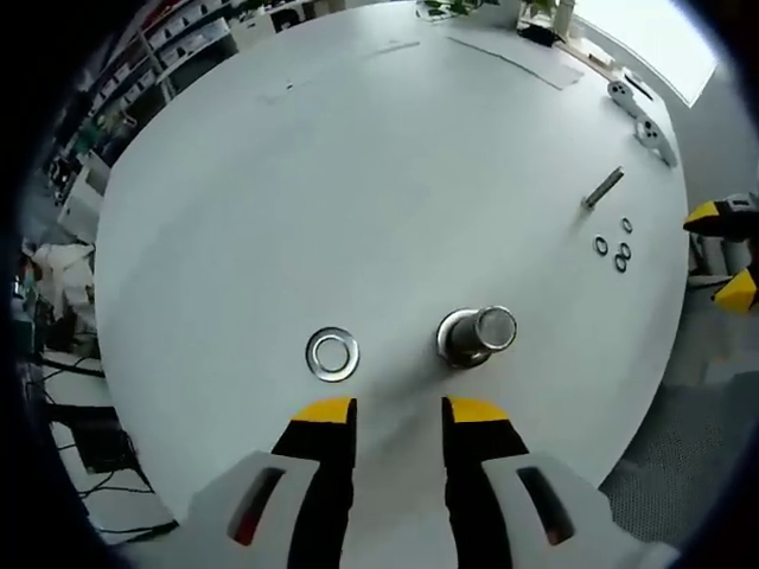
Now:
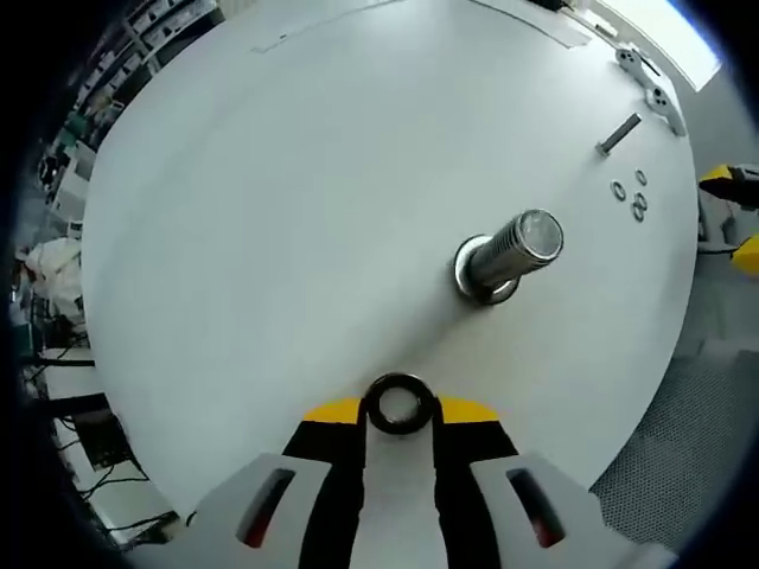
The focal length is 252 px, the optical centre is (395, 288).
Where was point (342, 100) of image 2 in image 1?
[343, 165]
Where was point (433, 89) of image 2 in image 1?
[427, 153]
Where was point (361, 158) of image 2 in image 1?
[359, 230]
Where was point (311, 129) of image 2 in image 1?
[315, 196]
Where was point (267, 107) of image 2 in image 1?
[274, 166]
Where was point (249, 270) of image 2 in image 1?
[263, 327]
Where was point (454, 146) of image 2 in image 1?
[444, 216]
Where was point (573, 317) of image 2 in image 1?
[548, 370]
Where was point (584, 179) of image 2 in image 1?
[568, 236]
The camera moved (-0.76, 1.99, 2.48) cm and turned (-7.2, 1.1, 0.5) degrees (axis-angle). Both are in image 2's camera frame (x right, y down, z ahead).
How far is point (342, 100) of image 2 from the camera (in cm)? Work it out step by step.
Same point in image 1: (343, 165)
Lens distortion: too large to triangulate
Depth ≈ 15.4 cm
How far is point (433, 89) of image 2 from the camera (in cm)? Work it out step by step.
Same point in image 1: (427, 153)
Lens distortion: too large to triangulate
Depth ≈ 15.4 cm
